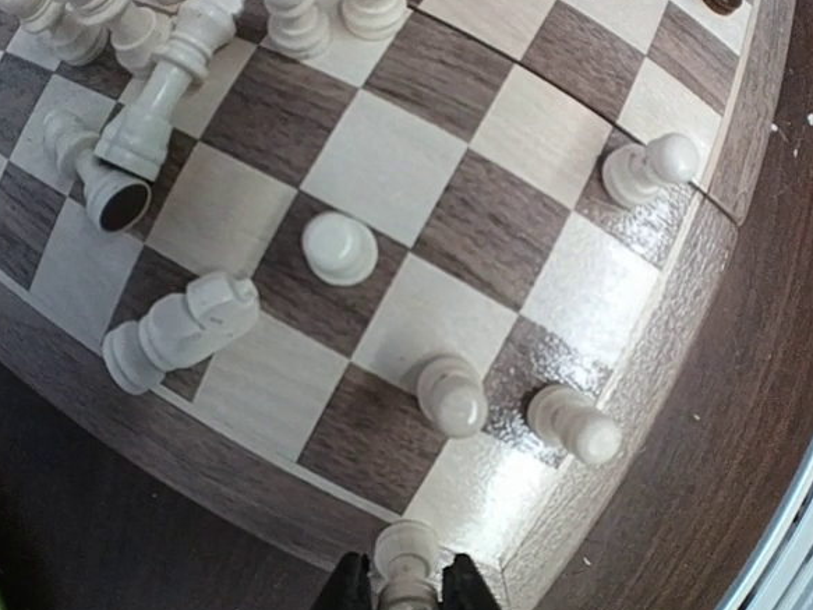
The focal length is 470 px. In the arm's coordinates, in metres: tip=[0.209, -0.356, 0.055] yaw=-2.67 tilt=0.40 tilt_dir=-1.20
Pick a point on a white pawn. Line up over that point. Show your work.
White pawn: at (637, 170)
Going straight down, the gripper lands at: (407, 574)
Offset right in the picture: about 0.056 m
Offset up in the picture: about 0.090 m
Picture right, in the arm's axes = (cos(yaw), sin(yaw)) = (cos(-2.67), sin(-2.67)) = (-0.891, -0.454)
Picture up, in the arm's axes = (-sin(yaw), cos(yaw)) = (0.454, -0.891)
Move = offset right * picture right + offset up * picture up = 0.056 * (-0.891, -0.454) + 0.090 * (0.454, -0.891) = (-0.009, -0.106) m
New position = tip + move = (0.209, -0.356) + (-0.009, -0.106) = (0.200, -0.462) m
Length of the move = sqrt((-0.009)^2 + (-0.106)^2) = 0.106 m
Lined up already (within 0.02 m)? 0.106 >= 0.02, so no
